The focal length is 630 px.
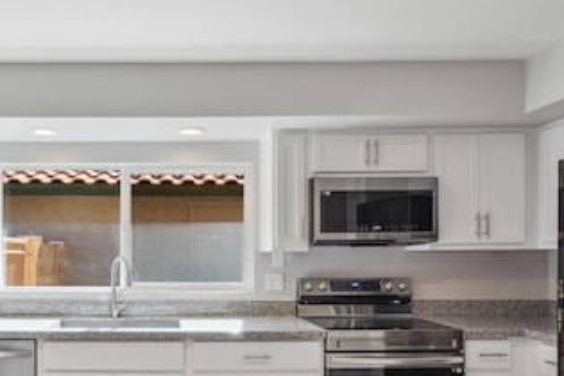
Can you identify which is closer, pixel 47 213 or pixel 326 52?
pixel 326 52

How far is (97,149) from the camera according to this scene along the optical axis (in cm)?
401

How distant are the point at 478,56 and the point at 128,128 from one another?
191 cm

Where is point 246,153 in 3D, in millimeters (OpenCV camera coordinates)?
(-243, -218, 4114)

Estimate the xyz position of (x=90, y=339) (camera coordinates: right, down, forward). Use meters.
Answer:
(-1.02, 0.81, 3.20)

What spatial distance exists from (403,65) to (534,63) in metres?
0.66

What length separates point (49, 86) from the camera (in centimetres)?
328

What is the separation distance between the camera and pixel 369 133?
3787 mm

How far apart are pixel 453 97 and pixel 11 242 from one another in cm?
282

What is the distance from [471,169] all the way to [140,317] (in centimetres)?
218

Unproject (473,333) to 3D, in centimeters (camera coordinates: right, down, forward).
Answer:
(101, 79, 343)

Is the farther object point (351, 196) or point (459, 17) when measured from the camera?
point (351, 196)

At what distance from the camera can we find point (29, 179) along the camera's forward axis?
3.99m

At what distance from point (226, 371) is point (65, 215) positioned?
157 cm

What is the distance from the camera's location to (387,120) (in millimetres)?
3637

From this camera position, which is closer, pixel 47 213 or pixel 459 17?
pixel 459 17

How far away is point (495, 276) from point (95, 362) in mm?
2561

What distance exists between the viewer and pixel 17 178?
398cm

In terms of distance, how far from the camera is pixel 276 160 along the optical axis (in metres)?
3.71

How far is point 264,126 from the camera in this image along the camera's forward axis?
366 centimetres

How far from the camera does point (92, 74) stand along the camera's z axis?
3320 millimetres
